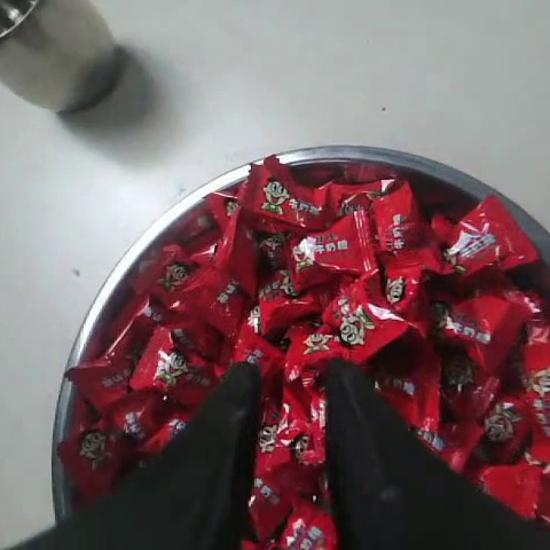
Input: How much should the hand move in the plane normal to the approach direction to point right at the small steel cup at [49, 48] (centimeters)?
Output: left: 13.4; up: 6.7
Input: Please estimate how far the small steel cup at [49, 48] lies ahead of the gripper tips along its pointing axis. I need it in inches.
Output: 9.3
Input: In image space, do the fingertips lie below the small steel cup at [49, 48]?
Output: yes
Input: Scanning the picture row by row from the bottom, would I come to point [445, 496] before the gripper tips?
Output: yes
